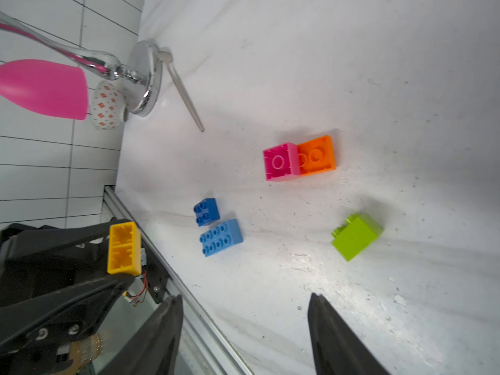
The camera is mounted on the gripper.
Of the light blue brick located at (221, 241) and the lime brick located at (356, 235), the one the claw is nearest to is the lime brick.
